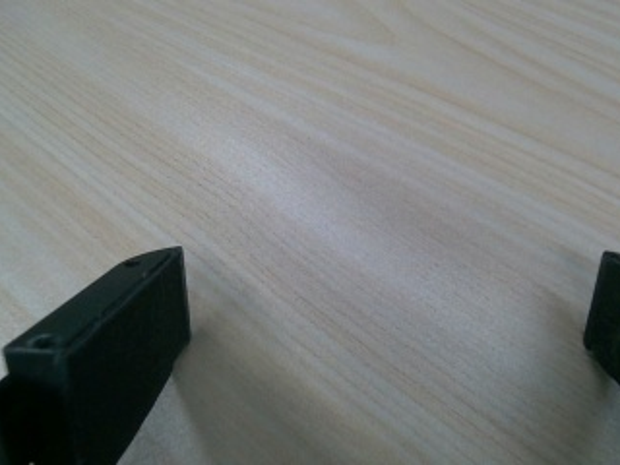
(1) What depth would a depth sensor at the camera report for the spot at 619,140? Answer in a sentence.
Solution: Looking through the camera, the spot at 619,140 is about 0.117 metres away.
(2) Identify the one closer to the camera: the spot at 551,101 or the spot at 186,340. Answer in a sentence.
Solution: When the spot at 551,101 and the spot at 186,340 are compared by distance to the camera, the closer is the spot at 186,340.
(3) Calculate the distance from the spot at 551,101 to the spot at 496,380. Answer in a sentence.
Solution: The estimated distance from the spot at 496,380 to the spot at 551,101 is 0.088 metres.
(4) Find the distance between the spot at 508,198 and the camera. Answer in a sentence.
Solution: The camera is separated from the spot at 508,198 by 0.110 metres.
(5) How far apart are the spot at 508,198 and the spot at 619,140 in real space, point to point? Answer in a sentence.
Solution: The distance from the spot at 508,198 to the spot at 619,140 is 0.042 metres.
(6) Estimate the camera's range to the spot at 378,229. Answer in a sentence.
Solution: The estimated depth of the spot at 378,229 from the camera is 0.109 metres.
